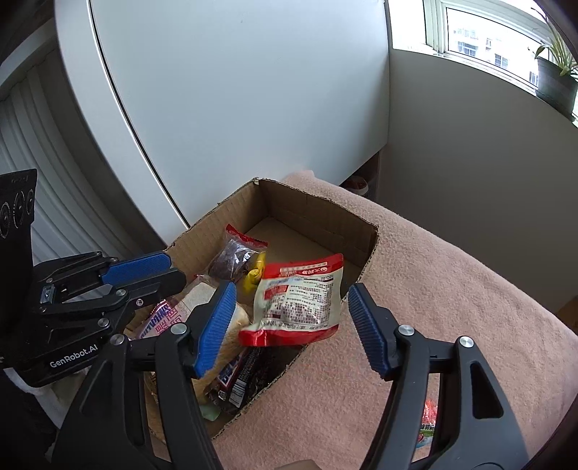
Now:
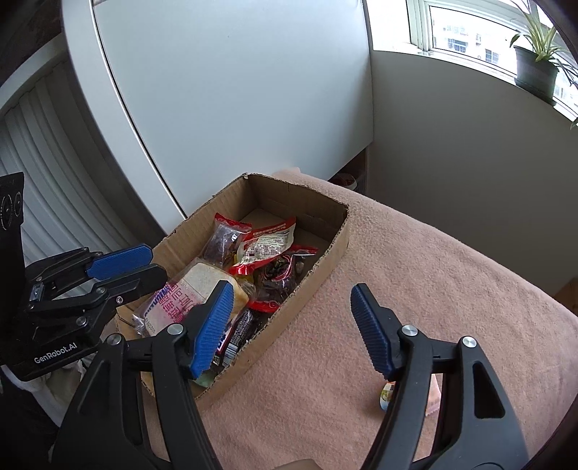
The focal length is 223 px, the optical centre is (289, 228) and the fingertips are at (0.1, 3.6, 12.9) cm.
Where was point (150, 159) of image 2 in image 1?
[147, 161]
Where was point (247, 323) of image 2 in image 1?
[257, 357]
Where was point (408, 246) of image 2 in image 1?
[433, 270]
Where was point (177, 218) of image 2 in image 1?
[179, 228]
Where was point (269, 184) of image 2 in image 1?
[283, 191]
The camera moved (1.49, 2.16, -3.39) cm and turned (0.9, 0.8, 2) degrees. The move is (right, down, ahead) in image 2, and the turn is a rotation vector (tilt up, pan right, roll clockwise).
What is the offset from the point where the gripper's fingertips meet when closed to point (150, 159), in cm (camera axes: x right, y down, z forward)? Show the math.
Match in image 1: (147, 161)
Lens distortion: too large to triangulate
Estimated depth ≈ 23.6 cm
Right of the camera ≈ -18.0 cm
Down from the camera ≈ -8.8 cm
From the fingertips = (right, down, depth) - fingertips = (-18.0, -8.8, 23.6) - (0.1, 3.6, 12.9) = (-18.1, -12.4, 10.7) cm
Is that point where the fingertips would close? no
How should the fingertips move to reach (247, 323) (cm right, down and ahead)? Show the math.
Match in image 1: (257, 357)
Lens distortion: too large to triangulate
Estimated depth ≈ 19.6 cm
Right of the camera ≈ -4.0 cm
Down from the camera ≈ 9.1 cm
From the fingertips = (right, down, depth) - fingertips = (-4.0, 9.1, 19.6) - (0.1, 3.6, 12.9) = (-4.1, 5.5, 6.7) cm
Is that point where the fingertips would close? no
